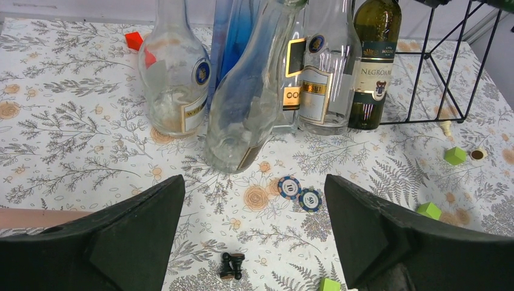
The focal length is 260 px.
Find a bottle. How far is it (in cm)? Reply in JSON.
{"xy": [245, 100], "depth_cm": 26.9}
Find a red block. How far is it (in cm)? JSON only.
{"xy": [134, 40], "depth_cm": 45.9}
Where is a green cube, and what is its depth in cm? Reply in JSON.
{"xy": [456, 154], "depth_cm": 52.4}
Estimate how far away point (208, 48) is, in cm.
52.0
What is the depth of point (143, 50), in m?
0.299
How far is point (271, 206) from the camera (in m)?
0.413
